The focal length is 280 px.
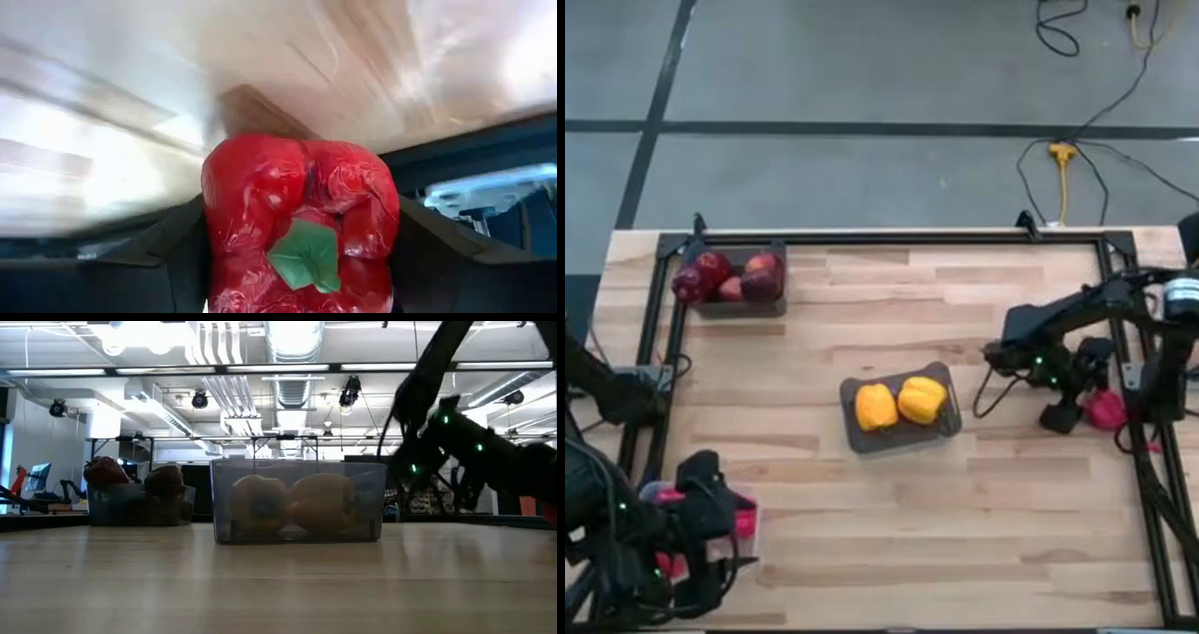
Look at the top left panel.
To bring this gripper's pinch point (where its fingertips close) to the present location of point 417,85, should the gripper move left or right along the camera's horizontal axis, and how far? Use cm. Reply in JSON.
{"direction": "right", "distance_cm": 3.6}

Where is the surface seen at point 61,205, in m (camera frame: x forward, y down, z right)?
(0.206, 0.036, -0.159)

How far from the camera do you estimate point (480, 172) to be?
0.130 m

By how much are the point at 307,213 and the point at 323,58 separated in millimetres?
43

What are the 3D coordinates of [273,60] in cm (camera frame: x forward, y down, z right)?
(7.7, -2.6, -0.1)

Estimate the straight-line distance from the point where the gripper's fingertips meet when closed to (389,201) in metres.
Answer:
0.035

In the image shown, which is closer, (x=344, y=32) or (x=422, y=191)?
(x=344, y=32)

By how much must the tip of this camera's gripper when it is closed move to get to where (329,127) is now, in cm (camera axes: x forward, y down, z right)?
(0.8, -3.0, 1.1)

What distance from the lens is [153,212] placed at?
0.826ft

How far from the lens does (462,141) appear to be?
0.135 metres

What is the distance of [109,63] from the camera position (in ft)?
0.238

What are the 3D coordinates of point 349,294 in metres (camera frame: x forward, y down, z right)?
(0.078, 0.039, 0.020)

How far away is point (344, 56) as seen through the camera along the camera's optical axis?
77mm

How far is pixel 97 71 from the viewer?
0.248ft

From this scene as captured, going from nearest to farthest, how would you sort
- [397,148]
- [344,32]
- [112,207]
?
[344,32] → [397,148] → [112,207]

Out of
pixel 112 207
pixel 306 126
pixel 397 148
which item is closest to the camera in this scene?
pixel 306 126

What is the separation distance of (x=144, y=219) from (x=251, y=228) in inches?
9.44

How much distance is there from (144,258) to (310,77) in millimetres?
64

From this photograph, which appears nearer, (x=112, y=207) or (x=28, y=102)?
(x=28, y=102)

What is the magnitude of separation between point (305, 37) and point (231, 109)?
0.039 m

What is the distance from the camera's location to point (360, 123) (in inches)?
4.60

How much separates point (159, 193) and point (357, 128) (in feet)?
0.467

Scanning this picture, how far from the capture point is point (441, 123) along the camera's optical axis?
0.121 meters

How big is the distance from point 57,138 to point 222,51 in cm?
8.3

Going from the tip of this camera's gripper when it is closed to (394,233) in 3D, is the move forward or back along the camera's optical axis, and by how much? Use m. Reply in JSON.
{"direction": "back", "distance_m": 0.025}

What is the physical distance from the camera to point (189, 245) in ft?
0.236
